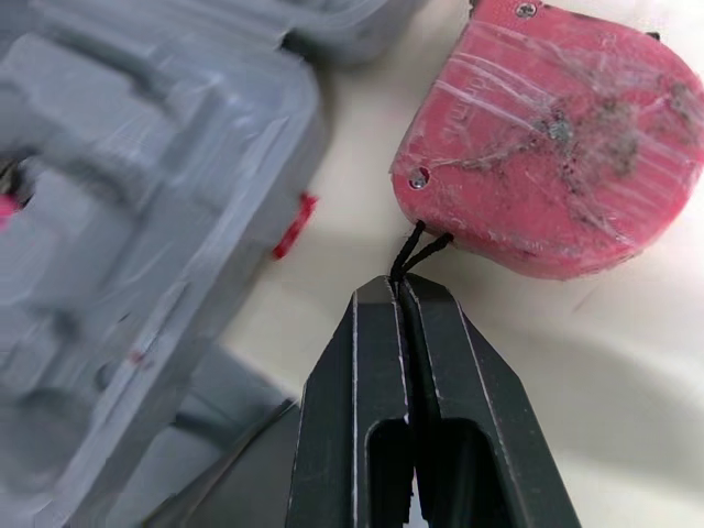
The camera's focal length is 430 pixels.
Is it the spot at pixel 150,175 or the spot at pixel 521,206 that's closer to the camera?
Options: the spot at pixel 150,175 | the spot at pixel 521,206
the spot at pixel 521,206
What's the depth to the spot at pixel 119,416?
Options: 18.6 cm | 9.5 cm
9.5 cm
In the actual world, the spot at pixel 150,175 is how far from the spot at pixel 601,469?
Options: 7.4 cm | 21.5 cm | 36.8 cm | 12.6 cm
12.6 cm
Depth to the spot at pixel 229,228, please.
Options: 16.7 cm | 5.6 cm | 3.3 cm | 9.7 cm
9.7 cm
